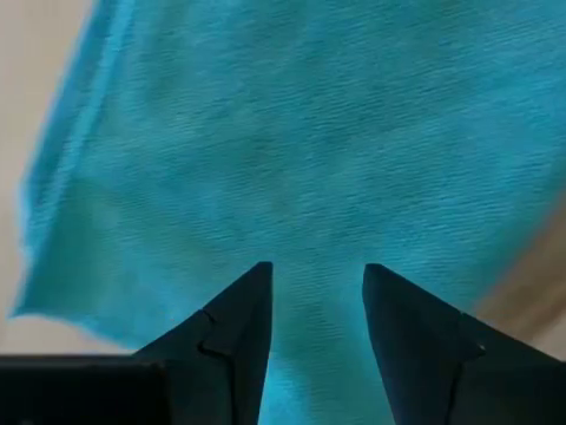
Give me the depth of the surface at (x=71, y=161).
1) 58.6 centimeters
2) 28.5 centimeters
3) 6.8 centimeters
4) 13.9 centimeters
4
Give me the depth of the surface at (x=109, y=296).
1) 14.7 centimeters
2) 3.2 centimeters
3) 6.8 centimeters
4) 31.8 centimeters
1
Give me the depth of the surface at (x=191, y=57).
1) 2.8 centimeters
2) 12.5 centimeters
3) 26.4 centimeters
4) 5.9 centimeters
2
